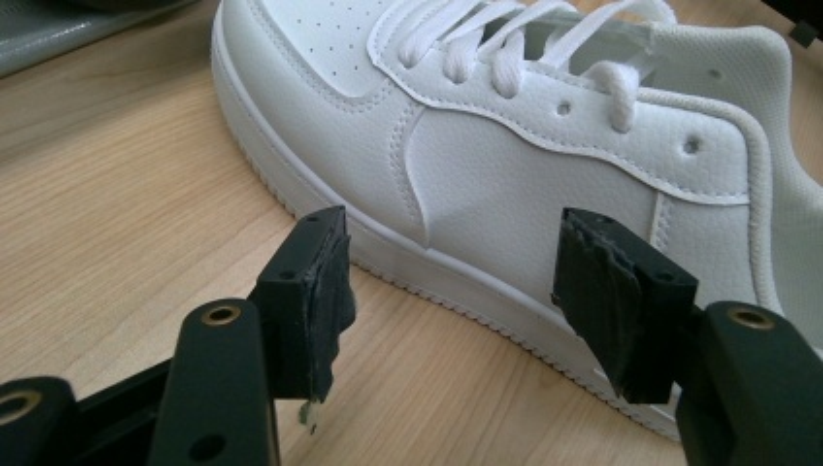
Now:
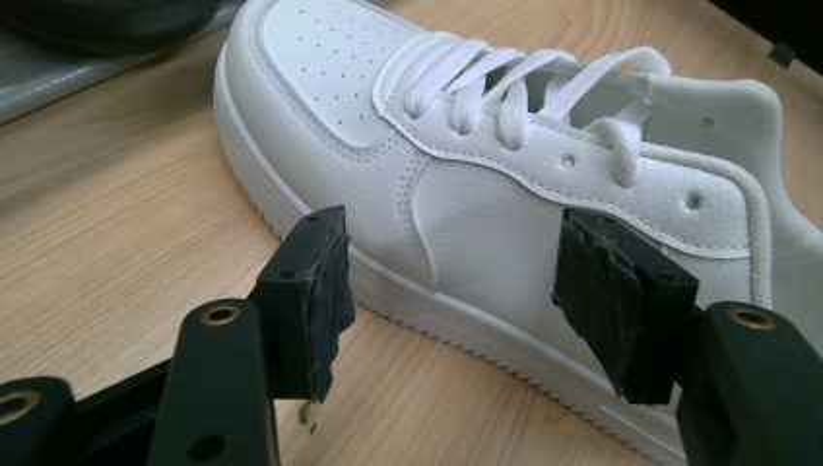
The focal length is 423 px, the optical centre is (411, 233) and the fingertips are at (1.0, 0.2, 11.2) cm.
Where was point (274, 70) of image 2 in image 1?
[269, 21]
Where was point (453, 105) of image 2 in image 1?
[448, 54]
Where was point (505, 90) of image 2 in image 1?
[503, 40]
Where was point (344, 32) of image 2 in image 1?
out of view
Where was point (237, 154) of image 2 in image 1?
[233, 109]
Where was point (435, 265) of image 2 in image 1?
[427, 218]
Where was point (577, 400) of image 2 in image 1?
[571, 365]
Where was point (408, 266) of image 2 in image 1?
[401, 220]
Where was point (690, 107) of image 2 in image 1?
[694, 58]
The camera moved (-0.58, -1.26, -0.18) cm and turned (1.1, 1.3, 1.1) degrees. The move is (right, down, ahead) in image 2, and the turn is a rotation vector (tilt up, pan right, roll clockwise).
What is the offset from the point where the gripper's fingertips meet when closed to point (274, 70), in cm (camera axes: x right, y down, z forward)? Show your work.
In image 1: (269, 21)
Lens distortion: small
Corrected for the turn = (269, 21) rotated by (-1.1, -1.3, -1.1) degrees = (256, 32)
Shift in y = 32 - 70 = -38 px
Pixels from centre = 32 - 233 = -201 px
Depth = (focal length * move down - pixels from centre * move ahead) / shift = (423 * (-1.26) - (-201) * (-0.18)) / (-38) = (-532.98 - 36.18) / (-38) = -569.16 / (-38) = 15.0 cm
Right of the camera = (x - centre x) * depth / focal length = (274 - 411) * 15.0 / 423 = -4.9 cm
Down from the camera = (y - centre y) * depth / focal length = (70 - 233) * 15.0 / 423 = -5.8 cm
Offset = (right, down, depth) - fingertips = (-4.9, -5.8, 15.0) - (1.0, 0.2, 11.2) = (-5.9, -6.0, 3.8) cm
Would the fingertips close on that exact spot? no
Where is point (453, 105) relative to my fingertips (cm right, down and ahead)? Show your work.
In image 1: (448, 54)
Lens distortion: small
Corrected for the turn = (448, 54) rotated by (-1.1, -1.3, -1.1) degrees = (435, 63)
Shift in y = 63 - 105 = -42 px
Pixels from centre = 63 - 233 = -170 px
Depth = (focal length * move down - pixels from centre * move ahead) / shift = (423 * (-1.26) - (-170) * (-0.18)) / (-42) = (-532.98 - 30.6) / (-42) = -563.58 / (-42) = 13.4 cm
Right of the camera = (x - centre x) * depth / focal length = (453 - 411) * 13.4 / 423 = 1.3 cm
Down from the camera = (y - centre y) * depth / focal length = (105 - 233) * 13.4 / 423 = -4.1 cm
Offset = (right, down, depth) - fingertips = (1.3, -4.1, 13.4) - (1.0, 0.2, 11.2) = (0.3, -4.3, 2.2) cm
Would the fingertips close on that exact spot? no
